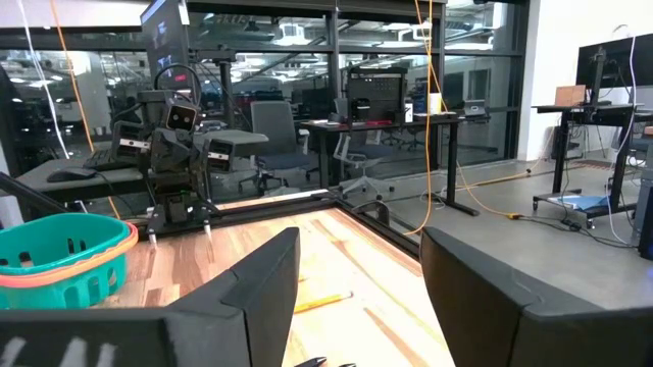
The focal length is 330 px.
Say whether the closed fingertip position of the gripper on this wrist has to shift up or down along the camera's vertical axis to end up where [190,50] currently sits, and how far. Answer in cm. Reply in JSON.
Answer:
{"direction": "up", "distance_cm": 52.6}

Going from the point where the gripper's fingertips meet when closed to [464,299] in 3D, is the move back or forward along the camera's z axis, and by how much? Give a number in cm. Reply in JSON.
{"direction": "back", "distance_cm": 3.1}

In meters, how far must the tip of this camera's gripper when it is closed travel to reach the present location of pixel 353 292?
0.380

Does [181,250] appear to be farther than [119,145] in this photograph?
Yes

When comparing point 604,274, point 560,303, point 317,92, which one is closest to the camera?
point 560,303

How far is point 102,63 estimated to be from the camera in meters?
2.955

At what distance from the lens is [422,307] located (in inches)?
16.80

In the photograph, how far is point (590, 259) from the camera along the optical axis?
2.235m

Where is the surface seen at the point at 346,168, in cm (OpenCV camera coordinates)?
(18.0, -18.8, 406.5)

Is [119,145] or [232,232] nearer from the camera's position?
[119,145]

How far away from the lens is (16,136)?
277.8cm

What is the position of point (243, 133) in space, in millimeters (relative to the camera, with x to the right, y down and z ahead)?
(-386, -223, 1440)

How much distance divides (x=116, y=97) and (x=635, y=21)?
17.839 ft

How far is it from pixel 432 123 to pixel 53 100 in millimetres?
3384

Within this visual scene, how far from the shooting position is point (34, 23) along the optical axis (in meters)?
2.512

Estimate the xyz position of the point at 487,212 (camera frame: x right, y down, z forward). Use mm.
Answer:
(1484, 272, 3142)

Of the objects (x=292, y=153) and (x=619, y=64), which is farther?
(x=292, y=153)

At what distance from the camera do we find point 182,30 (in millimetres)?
1068

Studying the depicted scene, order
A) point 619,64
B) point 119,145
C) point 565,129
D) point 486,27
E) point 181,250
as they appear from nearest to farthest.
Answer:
point 119,145 → point 181,250 → point 619,64 → point 565,129 → point 486,27

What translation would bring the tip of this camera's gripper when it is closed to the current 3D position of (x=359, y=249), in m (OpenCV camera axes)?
(0.040, 0.099, 0.488)

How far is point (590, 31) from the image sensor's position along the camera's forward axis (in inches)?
159.76

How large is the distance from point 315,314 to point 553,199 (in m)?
3.283

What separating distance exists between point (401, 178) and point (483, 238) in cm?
183.5

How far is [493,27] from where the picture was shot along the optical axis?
178.31 inches

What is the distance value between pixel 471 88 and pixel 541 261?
3073mm

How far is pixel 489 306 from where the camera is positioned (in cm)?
6.9

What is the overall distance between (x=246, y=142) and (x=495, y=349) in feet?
3.948
